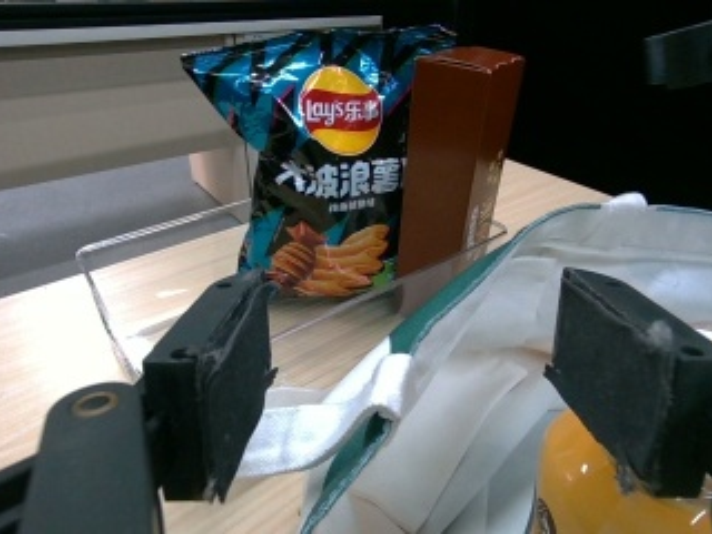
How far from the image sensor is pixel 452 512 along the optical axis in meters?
0.238

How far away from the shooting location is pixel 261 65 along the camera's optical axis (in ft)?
0.974

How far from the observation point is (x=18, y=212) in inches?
74.15

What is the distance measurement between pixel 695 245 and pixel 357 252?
207mm

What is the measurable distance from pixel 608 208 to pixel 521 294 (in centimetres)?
6.6

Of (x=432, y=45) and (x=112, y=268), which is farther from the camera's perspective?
(x=112, y=268)

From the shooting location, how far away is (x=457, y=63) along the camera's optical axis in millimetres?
265

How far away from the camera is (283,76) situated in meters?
0.294

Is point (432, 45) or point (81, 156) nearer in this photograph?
point (432, 45)

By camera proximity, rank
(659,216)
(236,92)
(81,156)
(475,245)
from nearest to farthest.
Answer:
(659,216)
(236,92)
(475,245)
(81,156)

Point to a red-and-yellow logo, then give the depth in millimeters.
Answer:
(341, 112), 305 millimeters

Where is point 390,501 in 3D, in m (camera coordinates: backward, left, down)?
(-0.233, -0.017, 0.114)

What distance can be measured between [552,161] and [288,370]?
3.680 feet

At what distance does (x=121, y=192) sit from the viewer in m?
2.058

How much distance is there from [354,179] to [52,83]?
1.307 m

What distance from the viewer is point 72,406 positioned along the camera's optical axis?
0.065m

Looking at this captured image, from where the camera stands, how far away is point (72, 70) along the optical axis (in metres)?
1.282

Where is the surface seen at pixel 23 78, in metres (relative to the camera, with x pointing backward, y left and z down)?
(-1.228, 0.832, -0.471)
